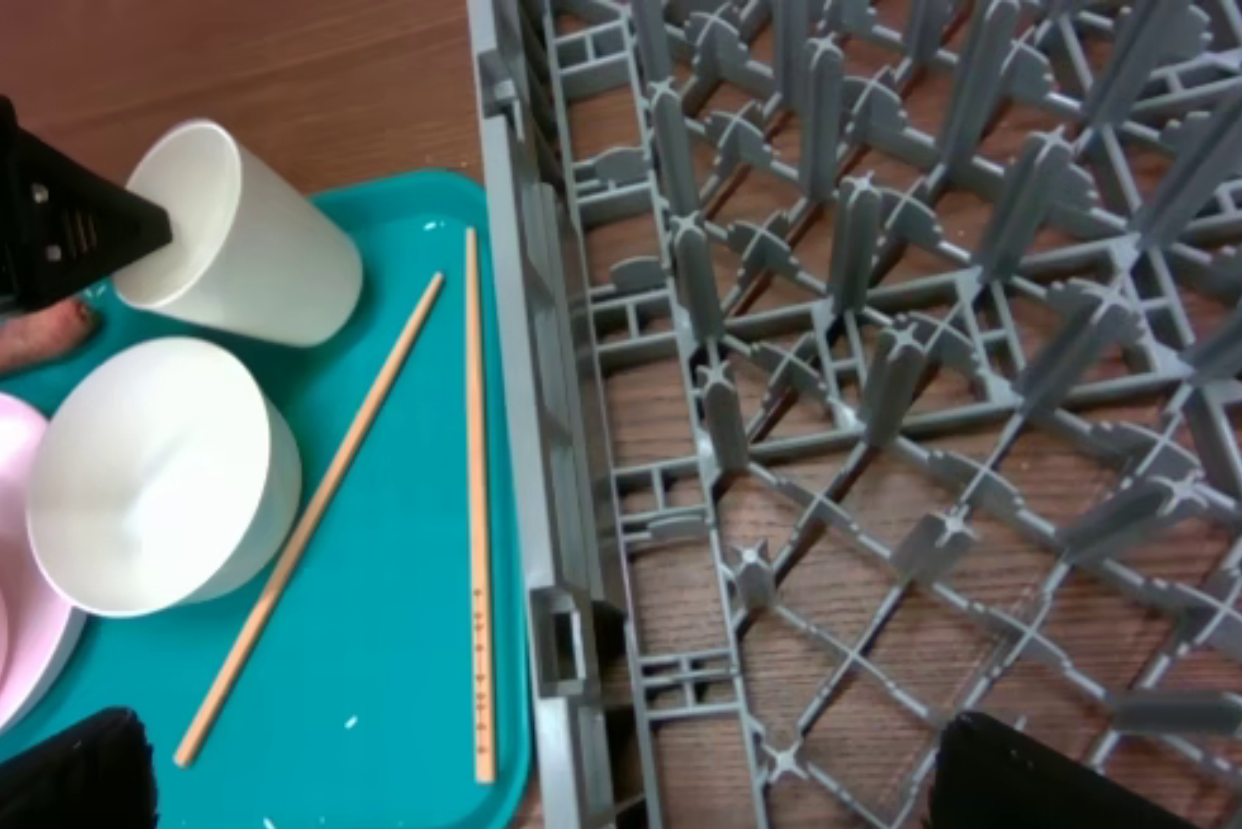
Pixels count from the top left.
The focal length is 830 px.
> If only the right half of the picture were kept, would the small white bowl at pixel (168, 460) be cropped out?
yes
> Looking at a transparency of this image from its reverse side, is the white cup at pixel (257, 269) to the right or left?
right
